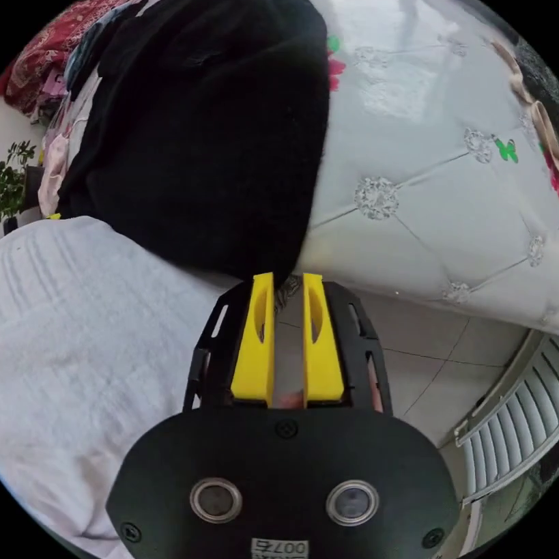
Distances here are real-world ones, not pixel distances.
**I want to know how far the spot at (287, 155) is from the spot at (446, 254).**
approx. 16.3 centimetres

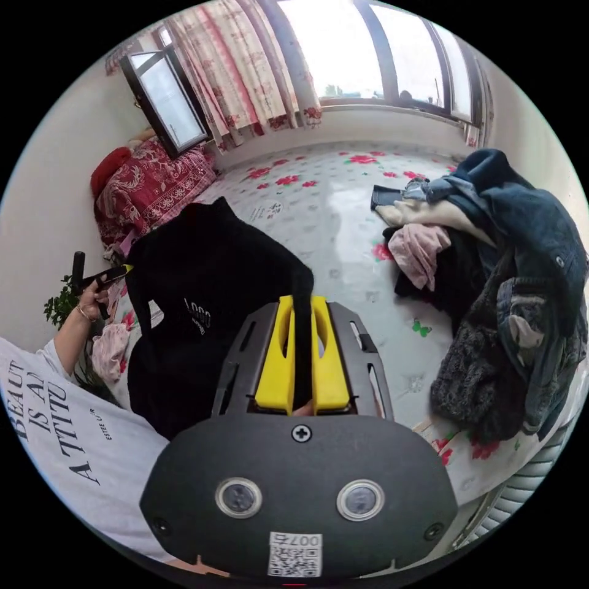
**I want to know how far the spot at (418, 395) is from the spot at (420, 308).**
approx. 22.1 centimetres

